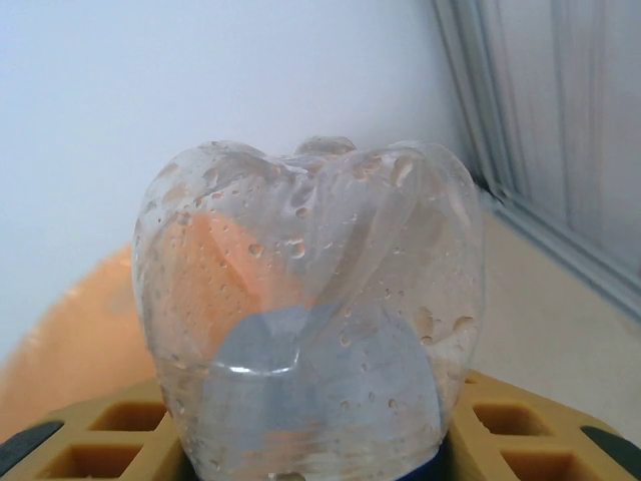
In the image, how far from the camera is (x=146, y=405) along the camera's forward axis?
2.81 inches

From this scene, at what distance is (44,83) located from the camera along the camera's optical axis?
42.4 centimetres

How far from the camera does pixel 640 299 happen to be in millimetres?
430

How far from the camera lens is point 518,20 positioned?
1.279 feet

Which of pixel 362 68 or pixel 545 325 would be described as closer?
pixel 545 325

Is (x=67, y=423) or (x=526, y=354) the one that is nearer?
(x=67, y=423)

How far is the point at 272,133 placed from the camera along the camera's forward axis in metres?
0.55

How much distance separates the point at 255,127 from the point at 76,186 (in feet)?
0.79

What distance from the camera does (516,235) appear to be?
520 millimetres

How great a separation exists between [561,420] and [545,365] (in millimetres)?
413

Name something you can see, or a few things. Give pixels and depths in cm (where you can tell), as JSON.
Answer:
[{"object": "clear bottle", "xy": [305, 311]}, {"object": "orange bag", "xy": [60, 340], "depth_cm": 35.5}]

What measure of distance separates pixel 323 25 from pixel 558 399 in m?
0.49

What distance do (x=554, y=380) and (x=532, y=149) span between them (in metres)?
0.28

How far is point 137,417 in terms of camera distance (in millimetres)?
71

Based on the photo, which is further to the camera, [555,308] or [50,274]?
[50,274]

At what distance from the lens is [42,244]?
20.63 inches

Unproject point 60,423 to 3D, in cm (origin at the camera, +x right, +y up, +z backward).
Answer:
(-4.2, -3.0, -6.4)

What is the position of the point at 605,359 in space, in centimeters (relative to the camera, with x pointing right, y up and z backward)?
(28.6, -12.1, -38.9)
